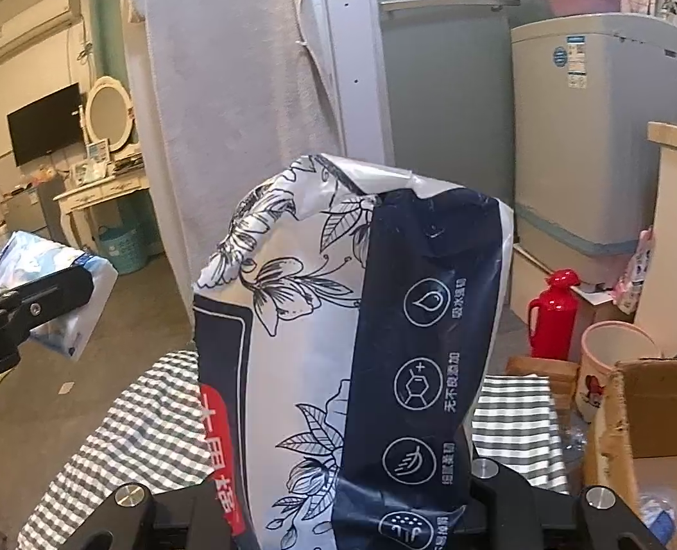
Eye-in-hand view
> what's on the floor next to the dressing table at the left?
a teal basket
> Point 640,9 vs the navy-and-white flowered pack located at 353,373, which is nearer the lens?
Between point 640,9 and the navy-and-white flowered pack located at 353,373, the one closer to the camera is the navy-and-white flowered pack located at 353,373.
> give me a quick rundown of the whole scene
A flower-printed pack with Chinese text stands up close in front of the camera, with black gripper parts around it and black-and-white checkered cloth behind. Further back on the right are a red thermos-style jug, a bin, an open box and a big pale appliance. On the left, past a pale curtain, there's a room with a wall-mounted screen and a dressing table with an oval mirror.
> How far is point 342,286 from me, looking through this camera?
Looking through the camera, point 342,286 is about 2.8 inches away.
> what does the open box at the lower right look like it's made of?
brown cardboard
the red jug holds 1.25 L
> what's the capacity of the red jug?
1.25 L
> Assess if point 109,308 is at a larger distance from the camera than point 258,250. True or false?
True
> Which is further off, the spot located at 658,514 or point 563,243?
Of the spot located at 658,514 and point 563,243, the one farther from the camera is point 563,243.
